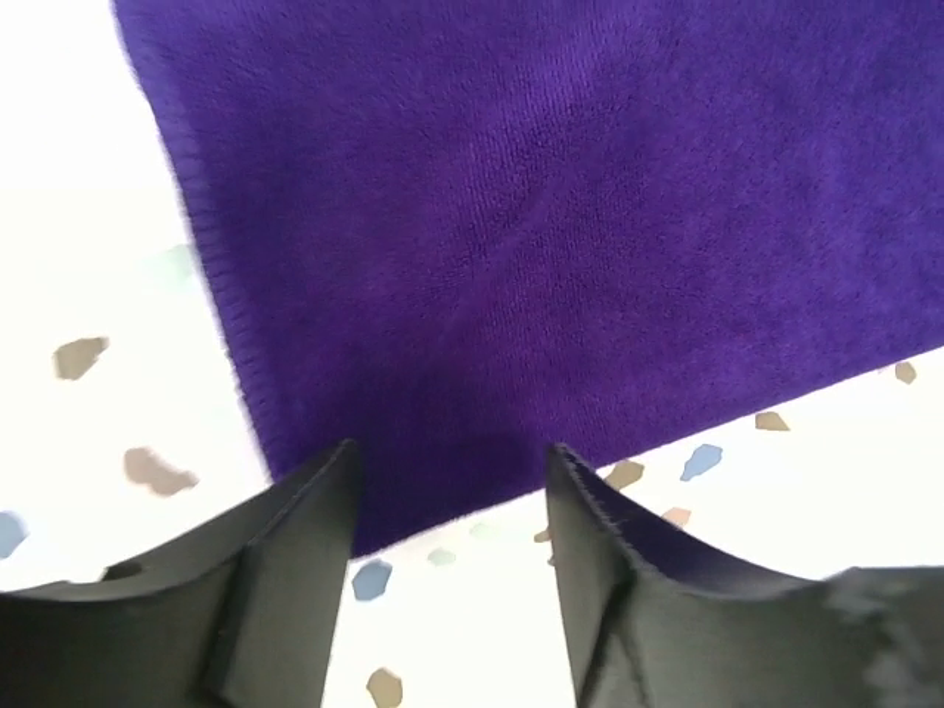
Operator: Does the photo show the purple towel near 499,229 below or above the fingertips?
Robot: above
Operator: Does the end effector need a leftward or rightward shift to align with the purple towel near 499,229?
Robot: right
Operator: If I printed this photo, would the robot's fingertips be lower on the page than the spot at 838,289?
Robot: yes
